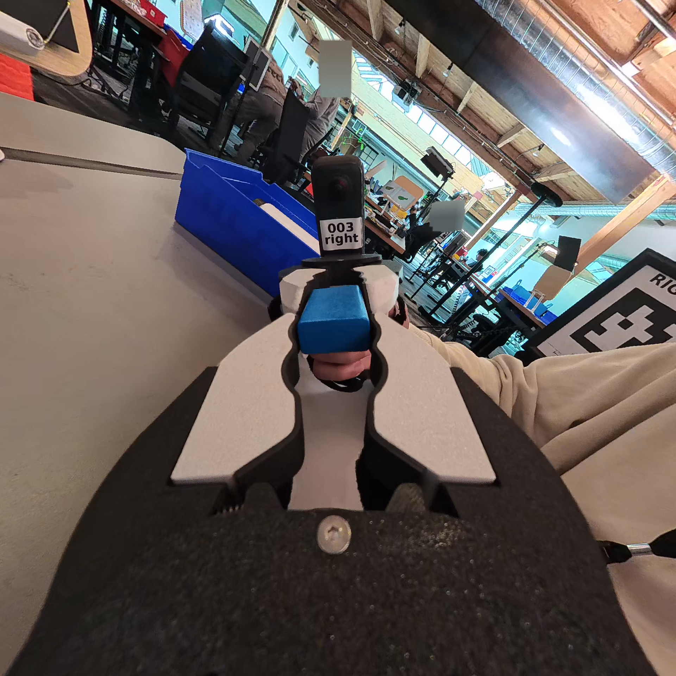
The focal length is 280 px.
<question>please estimate depth for the framed marker board at x=621, y=321
1) 410 mm
2) 902 mm
3) 277 mm
4) 609 mm</question>
<answer>4</answer>
<question>Which is more close to camera, pixel x=449, y=252 or pixel x=646, y=5?
1) pixel x=646, y=5
2) pixel x=449, y=252</question>
<answer>1</answer>
<question>Estimate how far from the lens the blue block at x=333, y=321 is.
1) 196 mm
2) 115 mm
3) 335 mm</question>
<answer>2</answer>
<question>how far away is pixel x=415, y=668 from the camera in this shot
1) 36 mm
2) 22 mm</question>
<answer>1</answer>
<question>How far back from the lens is pixel x=618, y=670?
1) 19 mm
2) 79 mm
3) 38 mm
4) 9 mm</question>
<answer>3</answer>
<question>checking depth order, pixel x=549, y=24 or pixel x=273, y=171 nearer the camera?
1) pixel x=549, y=24
2) pixel x=273, y=171</question>
<answer>2</answer>
<question>Estimate the true distance between the blue block at x=333, y=321 and pixel x=311, y=278.
1) 136 mm
2) 47 mm
3) 80 mm</question>
<answer>3</answer>
